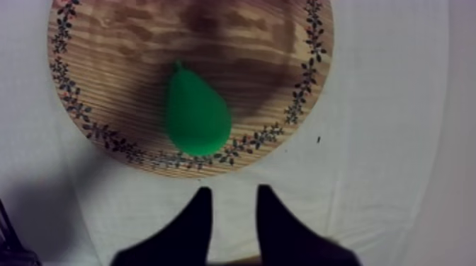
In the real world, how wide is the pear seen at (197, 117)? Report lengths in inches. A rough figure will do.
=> It measures about 3 in.
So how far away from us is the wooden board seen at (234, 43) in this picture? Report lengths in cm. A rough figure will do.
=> About 27 cm from the camera.
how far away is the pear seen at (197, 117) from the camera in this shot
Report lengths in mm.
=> Maybe 228 mm.
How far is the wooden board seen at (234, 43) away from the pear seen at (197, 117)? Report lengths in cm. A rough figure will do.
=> Close to 9 cm.
